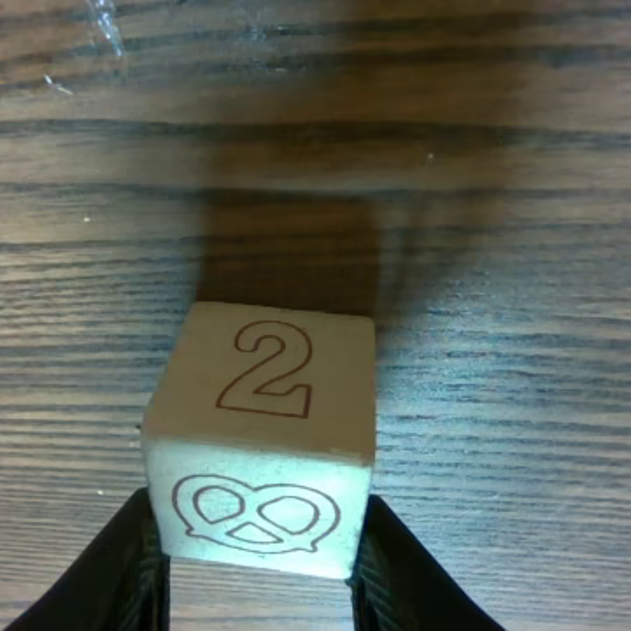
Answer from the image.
In the wrist-mounted camera's frame, is an up or a down shift needed to point at the pale cube at pixel (x=265, y=430)?
Up
How far does the pale cube at pixel (x=265, y=430) sit to either side of the jaws?
0.1 centimetres to the left
